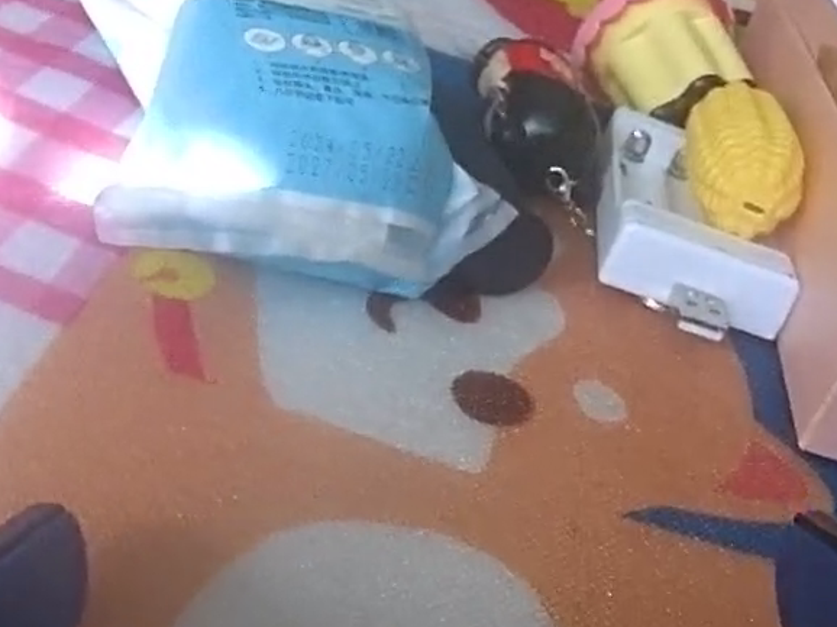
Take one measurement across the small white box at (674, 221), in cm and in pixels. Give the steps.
Actual size ≈ 5.3 cm
Edge pixels: (603, 188), (796, 278)
Size in the image = √((796 − 603)² + (278 − 188)²) = 213 px
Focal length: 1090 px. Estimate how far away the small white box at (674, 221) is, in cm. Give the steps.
Distance from the camera = focal length × actual size / size in the image = 1090 × 5.3 / 213 = 27.1 cm
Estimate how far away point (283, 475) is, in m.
0.185
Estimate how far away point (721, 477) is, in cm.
21.5
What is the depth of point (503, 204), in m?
0.234
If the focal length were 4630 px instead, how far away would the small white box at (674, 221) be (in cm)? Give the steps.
Distance from the camera = focal length × actual size / size in the image = 4630 × 5.3 / 213 = 115.2 cm
